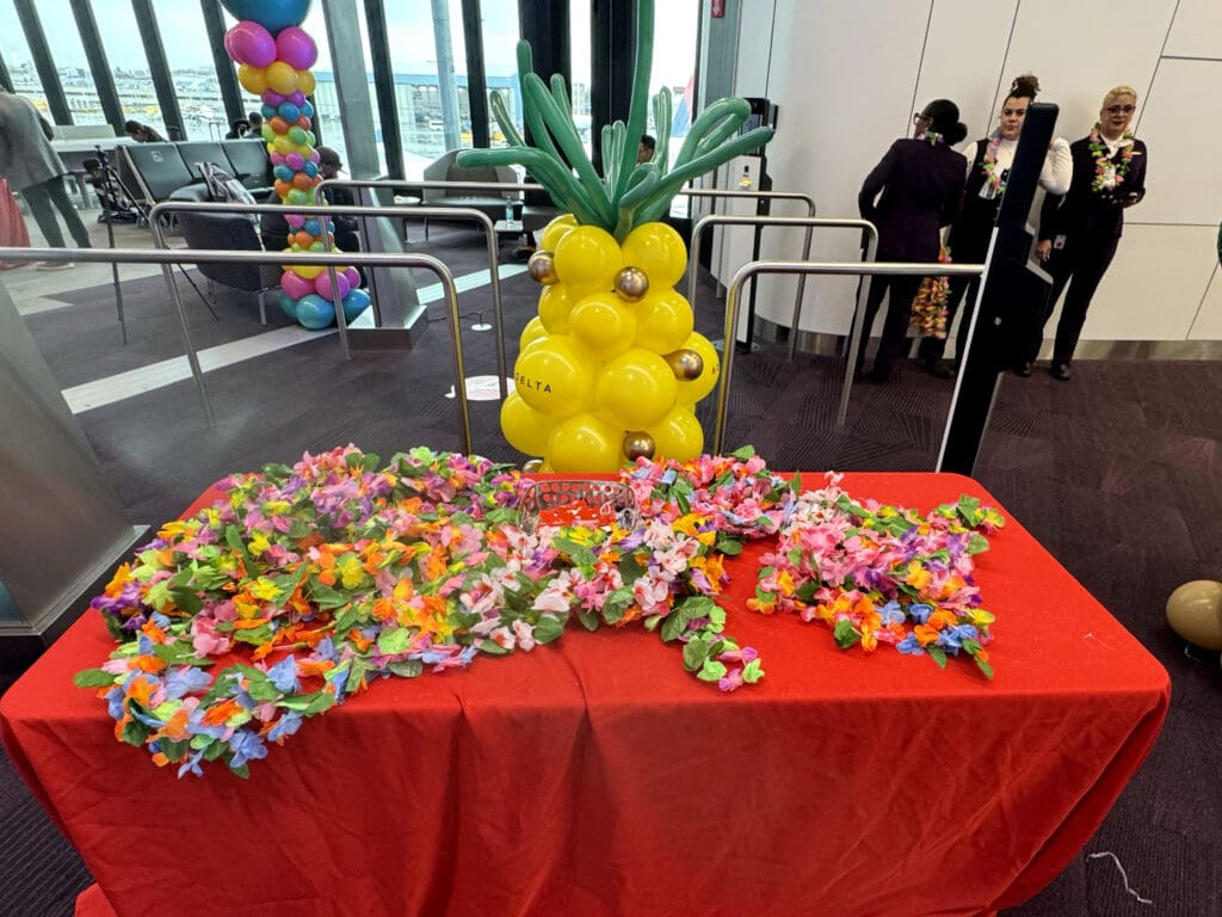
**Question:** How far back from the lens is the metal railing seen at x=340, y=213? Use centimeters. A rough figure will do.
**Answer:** 362 centimeters

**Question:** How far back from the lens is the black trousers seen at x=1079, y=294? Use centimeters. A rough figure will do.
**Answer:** 440 centimeters

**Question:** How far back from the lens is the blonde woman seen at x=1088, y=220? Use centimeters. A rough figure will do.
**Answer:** 412 centimeters

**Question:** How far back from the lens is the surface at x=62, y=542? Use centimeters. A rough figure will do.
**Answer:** 253 centimeters

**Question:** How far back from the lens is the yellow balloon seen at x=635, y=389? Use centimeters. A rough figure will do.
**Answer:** 242 centimeters

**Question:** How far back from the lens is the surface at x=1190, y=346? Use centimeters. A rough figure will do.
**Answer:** 495 centimeters

